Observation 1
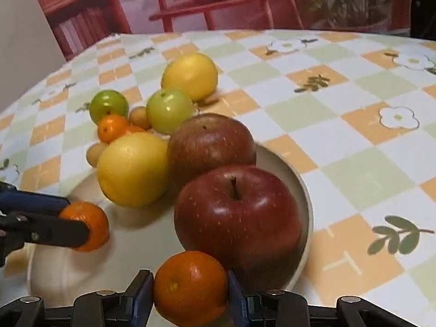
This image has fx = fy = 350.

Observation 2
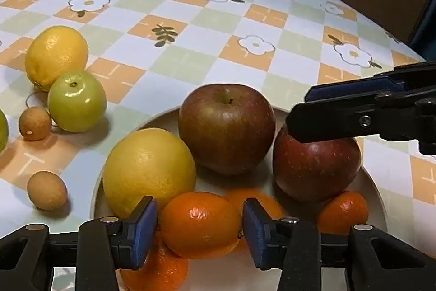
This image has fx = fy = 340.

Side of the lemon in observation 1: left.
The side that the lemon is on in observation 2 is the left.
